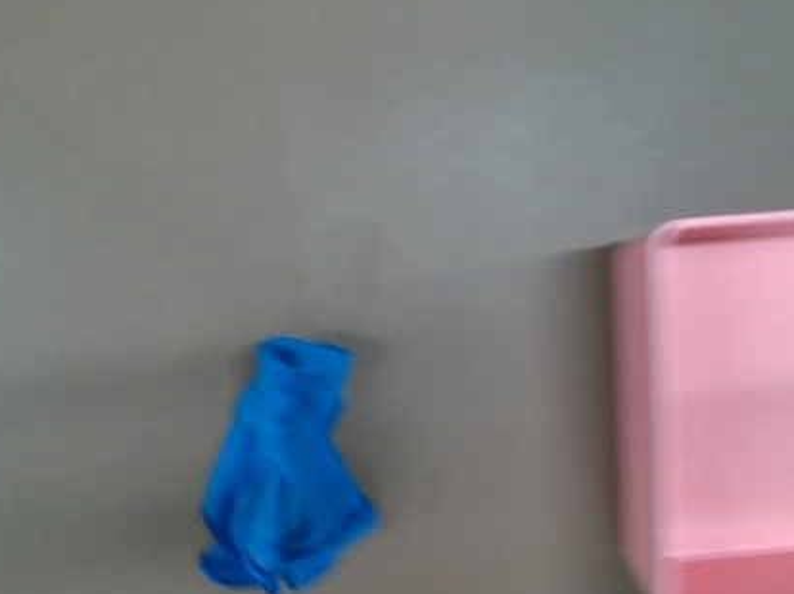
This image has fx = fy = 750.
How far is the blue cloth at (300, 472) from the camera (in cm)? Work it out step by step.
Actual size ≈ 16.1 cm
Edges: (266, 591), (336, 348)
Apparent size = √((336 − 266)² + (591 − 348)²) = 253 px
Depth = focal length × actual size ÷ apparent size = 750 × 16.1 ÷ 253 = 47.7 cm
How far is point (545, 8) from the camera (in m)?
0.445
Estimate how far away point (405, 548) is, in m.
0.513
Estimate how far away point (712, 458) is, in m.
0.504
